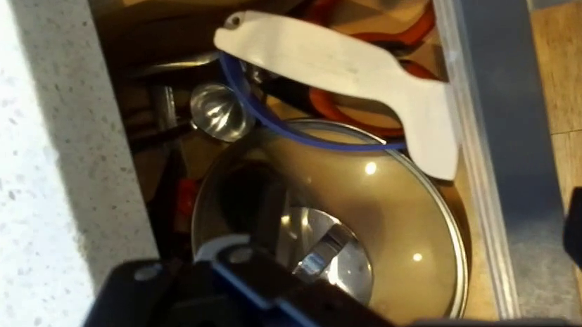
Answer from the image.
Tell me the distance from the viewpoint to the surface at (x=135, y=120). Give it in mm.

334 mm

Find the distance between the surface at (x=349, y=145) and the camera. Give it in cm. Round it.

29 cm

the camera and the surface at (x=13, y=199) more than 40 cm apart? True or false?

false

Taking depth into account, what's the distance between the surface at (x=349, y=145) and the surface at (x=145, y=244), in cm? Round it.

13 cm

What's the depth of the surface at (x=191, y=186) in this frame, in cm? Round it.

34 cm

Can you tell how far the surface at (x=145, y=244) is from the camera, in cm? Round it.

21 cm

